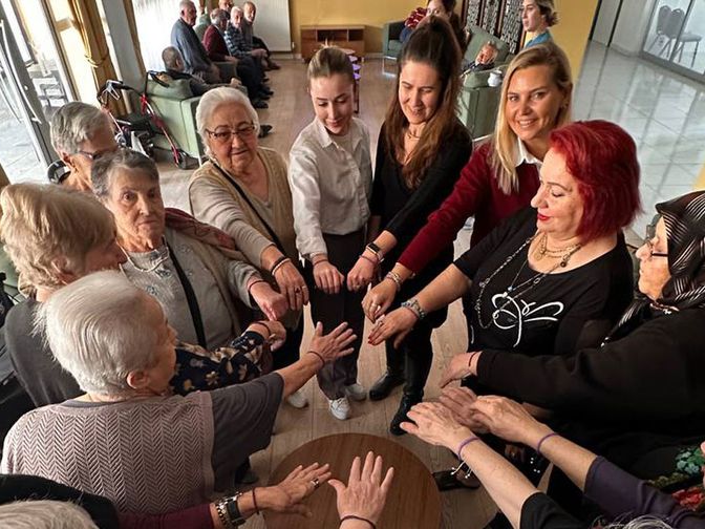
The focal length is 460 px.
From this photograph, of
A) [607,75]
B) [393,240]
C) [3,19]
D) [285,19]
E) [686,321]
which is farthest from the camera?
[285,19]

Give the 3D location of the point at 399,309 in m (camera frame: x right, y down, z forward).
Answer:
(0.18, 0.17, 1.73)

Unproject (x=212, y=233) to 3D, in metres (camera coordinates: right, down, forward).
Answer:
(-0.50, -0.11, 1.62)

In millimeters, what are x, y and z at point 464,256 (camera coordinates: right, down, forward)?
(413, -29, 1699)

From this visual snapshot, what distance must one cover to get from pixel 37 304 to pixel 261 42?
10.1m

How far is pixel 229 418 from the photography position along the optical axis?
1130 mm

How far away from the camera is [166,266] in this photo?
1.49m

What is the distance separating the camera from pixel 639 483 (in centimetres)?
99

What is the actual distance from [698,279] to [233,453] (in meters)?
1.18

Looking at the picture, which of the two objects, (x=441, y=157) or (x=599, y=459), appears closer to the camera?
(x=599, y=459)

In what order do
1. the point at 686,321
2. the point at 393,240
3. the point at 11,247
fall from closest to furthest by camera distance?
the point at 686,321 → the point at 11,247 → the point at 393,240

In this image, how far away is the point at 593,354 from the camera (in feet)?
3.84

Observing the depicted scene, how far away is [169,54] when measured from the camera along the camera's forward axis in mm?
5929

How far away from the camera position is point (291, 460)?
65.3 inches

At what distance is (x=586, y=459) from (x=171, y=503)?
0.98 m

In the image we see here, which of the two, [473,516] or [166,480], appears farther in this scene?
[473,516]

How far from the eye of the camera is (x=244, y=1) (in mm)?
10628

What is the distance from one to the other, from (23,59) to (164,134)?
5.72 feet

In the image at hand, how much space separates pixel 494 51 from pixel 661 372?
5.88 m

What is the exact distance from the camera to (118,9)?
5474mm

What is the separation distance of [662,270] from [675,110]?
748 centimetres

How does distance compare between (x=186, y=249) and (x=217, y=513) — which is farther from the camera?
(x=186, y=249)

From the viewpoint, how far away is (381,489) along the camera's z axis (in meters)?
1.13
